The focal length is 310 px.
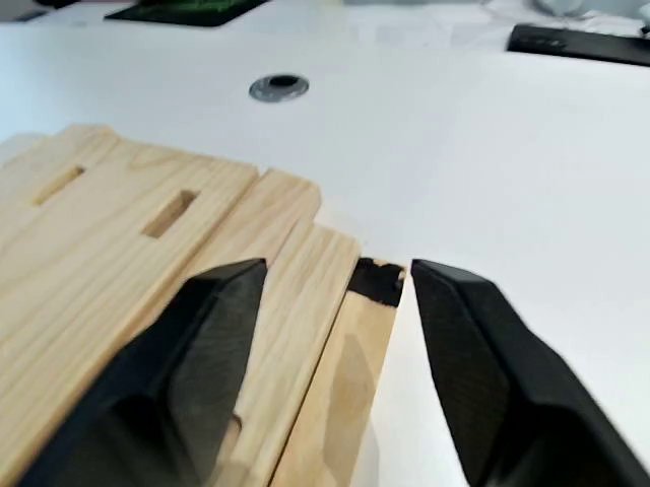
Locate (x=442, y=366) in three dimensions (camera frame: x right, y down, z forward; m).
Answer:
(0.028, 0.027, 0.076)

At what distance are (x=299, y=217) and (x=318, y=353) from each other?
6.6 centimetres

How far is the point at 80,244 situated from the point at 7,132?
206 mm

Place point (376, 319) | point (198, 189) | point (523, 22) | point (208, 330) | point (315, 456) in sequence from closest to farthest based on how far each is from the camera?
1. point (208, 330)
2. point (315, 456)
3. point (376, 319)
4. point (198, 189)
5. point (523, 22)

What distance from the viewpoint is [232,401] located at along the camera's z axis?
0.252ft

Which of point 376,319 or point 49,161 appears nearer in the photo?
point 376,319

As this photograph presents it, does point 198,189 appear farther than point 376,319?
Yes

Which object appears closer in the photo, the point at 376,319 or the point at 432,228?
the point at 376,319

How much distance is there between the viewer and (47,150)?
0.604ft

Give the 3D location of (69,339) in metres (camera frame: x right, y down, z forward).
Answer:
(-0.093, 0.029, 0.110)

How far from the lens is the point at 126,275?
127 mm

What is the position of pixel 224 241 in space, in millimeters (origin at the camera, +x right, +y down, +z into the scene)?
(-47, -7, 139)

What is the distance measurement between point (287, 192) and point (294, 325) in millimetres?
74

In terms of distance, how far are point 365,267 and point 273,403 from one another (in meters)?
0.064

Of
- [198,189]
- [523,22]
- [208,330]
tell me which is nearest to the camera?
[208,330]

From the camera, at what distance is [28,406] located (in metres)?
0.096

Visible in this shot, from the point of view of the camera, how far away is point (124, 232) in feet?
0.467

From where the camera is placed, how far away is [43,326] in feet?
0.372

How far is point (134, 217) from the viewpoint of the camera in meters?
0.149

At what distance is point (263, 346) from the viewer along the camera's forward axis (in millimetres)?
111

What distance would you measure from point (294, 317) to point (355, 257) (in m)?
0.038

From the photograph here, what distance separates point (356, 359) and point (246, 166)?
0.387ft

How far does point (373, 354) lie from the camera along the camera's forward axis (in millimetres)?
114
